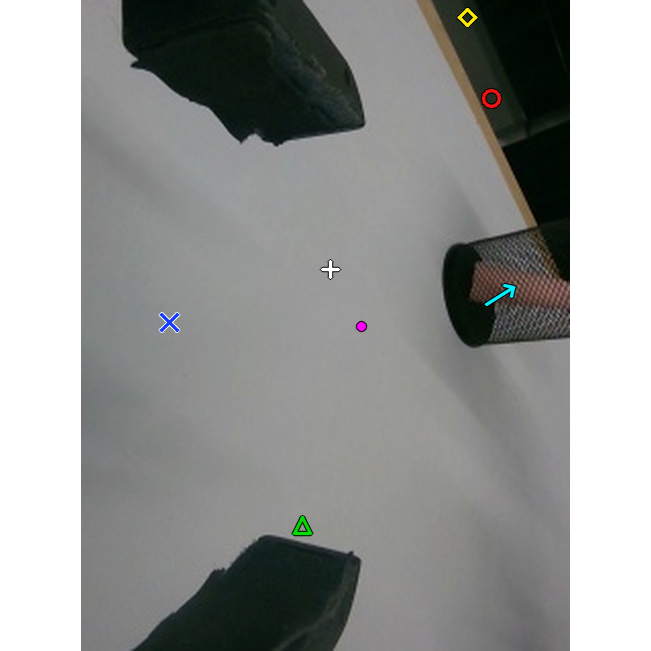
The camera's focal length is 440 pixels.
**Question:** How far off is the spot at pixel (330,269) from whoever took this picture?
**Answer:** Around 22.9 centimeters.

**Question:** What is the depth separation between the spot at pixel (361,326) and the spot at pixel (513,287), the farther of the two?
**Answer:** Just about 5.2 centimeters.

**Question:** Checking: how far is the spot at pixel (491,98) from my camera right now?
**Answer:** It's 167.7 centimeters away.

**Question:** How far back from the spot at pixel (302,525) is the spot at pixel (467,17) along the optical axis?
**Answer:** The gap is 128.5 centimeters.

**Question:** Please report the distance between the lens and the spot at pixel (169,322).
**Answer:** Roughly 15.6 centimeters.

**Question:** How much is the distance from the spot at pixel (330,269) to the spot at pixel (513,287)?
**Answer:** Straight line: 14.1 centimeters.

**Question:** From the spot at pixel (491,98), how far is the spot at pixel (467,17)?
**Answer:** Around 31.5 centimeters, point to point.

